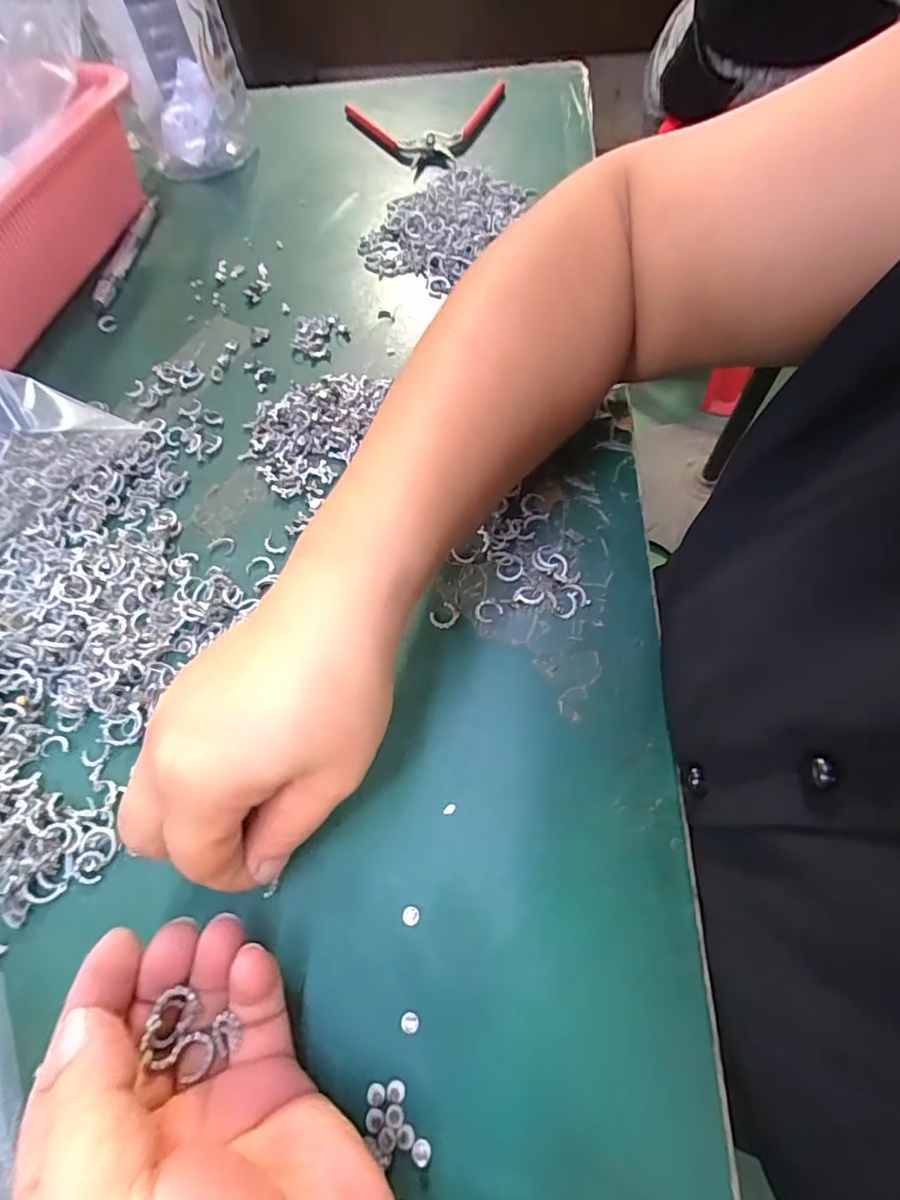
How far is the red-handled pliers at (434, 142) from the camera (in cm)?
45.0
